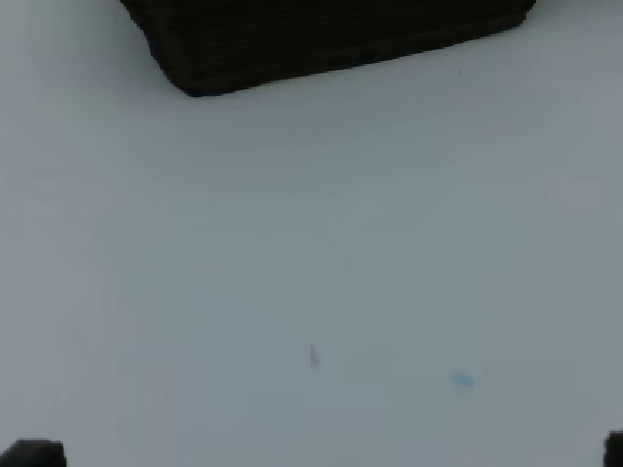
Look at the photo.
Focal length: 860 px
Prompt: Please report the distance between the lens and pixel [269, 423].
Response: approx. 14.3 in

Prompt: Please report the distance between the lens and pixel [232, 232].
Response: approx. 17.3 in

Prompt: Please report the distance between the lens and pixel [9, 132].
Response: approx. 19.6 in

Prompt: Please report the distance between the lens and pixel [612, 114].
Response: approx. 19.3 in

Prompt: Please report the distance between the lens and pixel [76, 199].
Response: approx. 18.1 in

